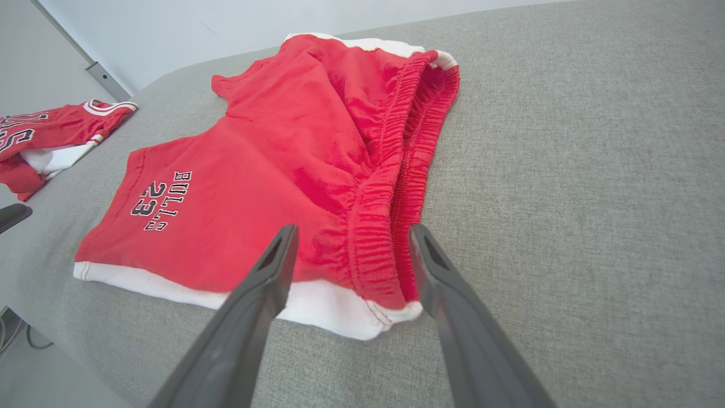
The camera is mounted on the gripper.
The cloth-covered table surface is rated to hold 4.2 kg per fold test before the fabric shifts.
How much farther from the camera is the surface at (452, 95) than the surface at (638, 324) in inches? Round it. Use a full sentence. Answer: The difference in camera distance, the surface at (452, 95) minus the surface at (638, 324), is 4 inches.
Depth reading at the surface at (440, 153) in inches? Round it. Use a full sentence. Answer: The depth at the surface at (440, 153) is 7 inches.
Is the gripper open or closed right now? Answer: It is open.
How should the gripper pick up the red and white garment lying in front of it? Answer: Pinch the gathered waistband firmly and lift slowly so the fabric doesn't slip out.
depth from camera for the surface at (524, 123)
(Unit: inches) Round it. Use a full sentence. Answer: Seen from the camera, the surface at (524, 123) lies at a depth of 7 inches.
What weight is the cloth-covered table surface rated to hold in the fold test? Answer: 4.2 kg
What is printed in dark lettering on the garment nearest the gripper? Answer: BULLS and the number 23
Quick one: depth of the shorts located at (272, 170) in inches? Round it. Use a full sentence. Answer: The shorts located at (272, 170) appear at a camera distance of 7 inches.
